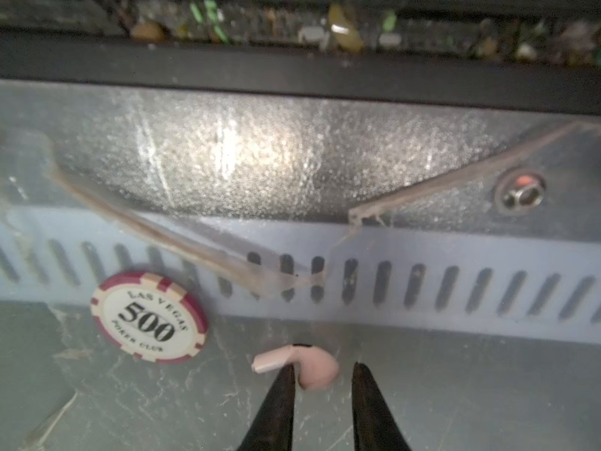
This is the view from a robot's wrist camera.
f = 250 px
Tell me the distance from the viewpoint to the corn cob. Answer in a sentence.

I can't spot any corn cob.

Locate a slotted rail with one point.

column 471, row 289

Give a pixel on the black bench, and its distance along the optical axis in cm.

I don't see the black bench anywhere in the frame.

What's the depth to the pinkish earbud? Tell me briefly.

Estimated at 9.8 cm.

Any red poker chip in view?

yes

